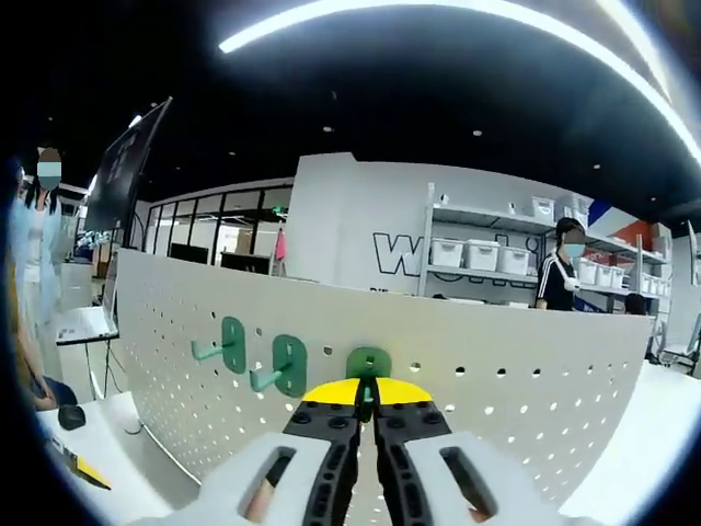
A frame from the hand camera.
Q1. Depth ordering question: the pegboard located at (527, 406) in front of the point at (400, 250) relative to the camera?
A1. Yes

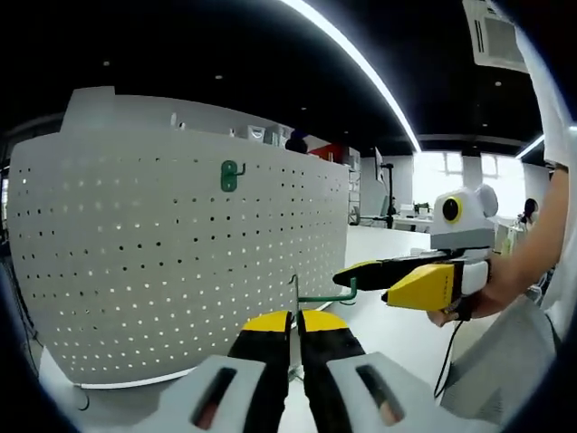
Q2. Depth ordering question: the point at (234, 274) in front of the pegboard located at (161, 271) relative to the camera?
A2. No

